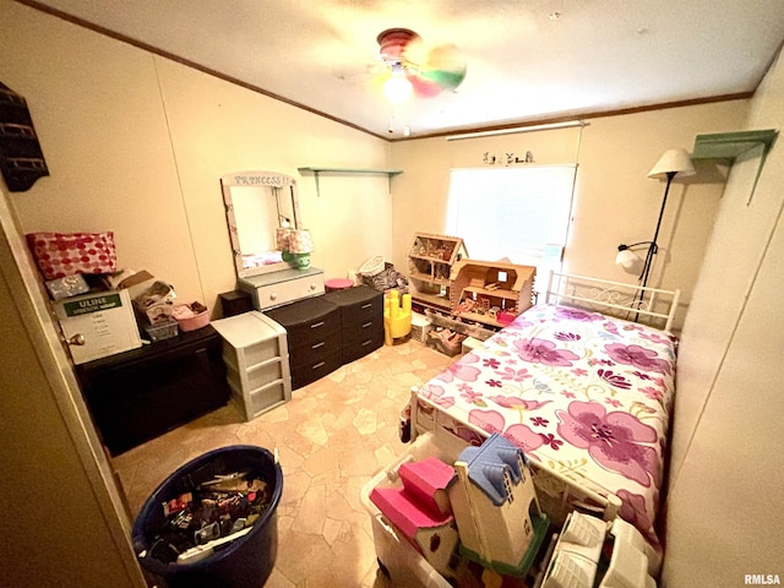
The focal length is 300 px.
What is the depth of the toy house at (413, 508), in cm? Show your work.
Endpoints: (372, 489), (449, 565)
True size ≈ 36.9 cm
Size in pixels = √((449 − 372)² + (565 − 489)²) = 108 px
Depth = focal length × true size / size in pixels = 300 × 36.9 / 108 = 102.5 cm
